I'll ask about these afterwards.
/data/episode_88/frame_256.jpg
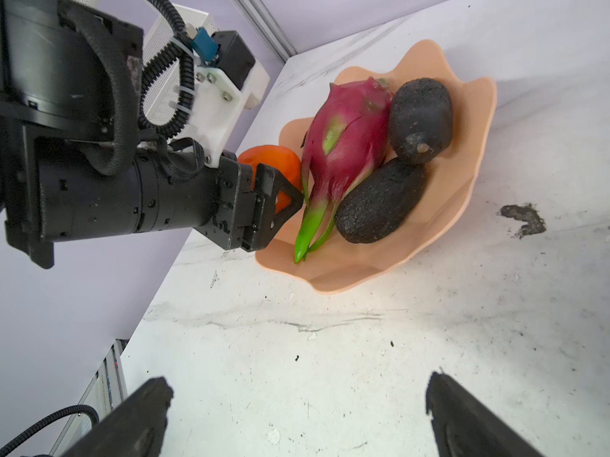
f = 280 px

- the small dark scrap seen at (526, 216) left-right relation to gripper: right
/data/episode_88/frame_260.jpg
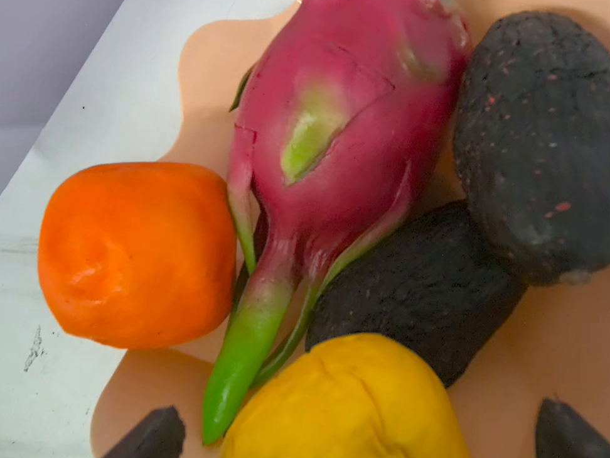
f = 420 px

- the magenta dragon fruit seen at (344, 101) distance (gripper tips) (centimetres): 9
